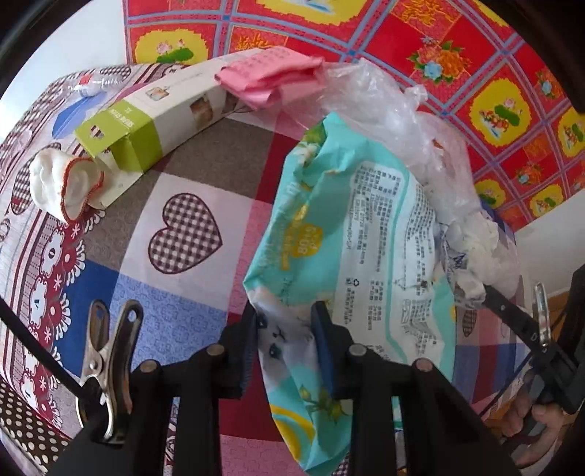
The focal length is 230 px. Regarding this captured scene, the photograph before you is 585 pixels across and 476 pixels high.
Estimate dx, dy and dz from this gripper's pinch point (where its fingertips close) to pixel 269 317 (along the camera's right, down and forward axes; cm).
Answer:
(-0.6, -0.4, -3.3)

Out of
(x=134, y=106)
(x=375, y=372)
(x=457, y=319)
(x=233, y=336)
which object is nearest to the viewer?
(x=375, y=372)

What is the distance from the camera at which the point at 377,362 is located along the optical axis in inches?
2.64

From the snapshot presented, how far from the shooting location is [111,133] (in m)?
0.098

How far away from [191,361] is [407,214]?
0.139 m

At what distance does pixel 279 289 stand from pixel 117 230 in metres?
0.113

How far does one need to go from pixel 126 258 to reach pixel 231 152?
11.1cm

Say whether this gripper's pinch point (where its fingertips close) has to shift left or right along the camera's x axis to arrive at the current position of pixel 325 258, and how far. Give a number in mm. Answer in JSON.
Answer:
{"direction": "right", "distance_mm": 23}

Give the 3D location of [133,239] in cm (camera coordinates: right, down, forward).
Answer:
(-9.7, -0.7, 12.1)

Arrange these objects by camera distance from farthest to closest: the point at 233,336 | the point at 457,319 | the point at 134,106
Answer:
the point at 457,319 → the point at 134,106 → the point at 233,336

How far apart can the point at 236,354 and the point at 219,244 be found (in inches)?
3.08

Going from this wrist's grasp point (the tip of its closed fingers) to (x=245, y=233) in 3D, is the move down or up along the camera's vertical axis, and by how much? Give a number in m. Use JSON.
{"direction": "up", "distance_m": 0.045}

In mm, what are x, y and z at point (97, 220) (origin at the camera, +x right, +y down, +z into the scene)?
(-130, -21, 116)

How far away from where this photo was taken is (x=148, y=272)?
4.65 inches

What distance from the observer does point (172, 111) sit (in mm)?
120

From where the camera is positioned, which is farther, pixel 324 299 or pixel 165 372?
pixel 324 299

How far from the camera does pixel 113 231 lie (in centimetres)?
11.8

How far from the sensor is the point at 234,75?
12.5 cm

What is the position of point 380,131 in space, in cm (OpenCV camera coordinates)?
(7.1, -8.5, 13.5)

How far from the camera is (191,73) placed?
0.134 m

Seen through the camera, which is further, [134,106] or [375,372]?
[134,106]

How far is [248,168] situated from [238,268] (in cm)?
7.8

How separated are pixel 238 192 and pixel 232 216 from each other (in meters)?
0.020

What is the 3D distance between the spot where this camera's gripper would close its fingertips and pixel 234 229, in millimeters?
58

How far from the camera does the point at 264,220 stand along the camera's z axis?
0.151 metres

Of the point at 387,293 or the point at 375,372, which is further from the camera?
the point at 387,293

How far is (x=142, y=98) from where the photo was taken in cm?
11.3
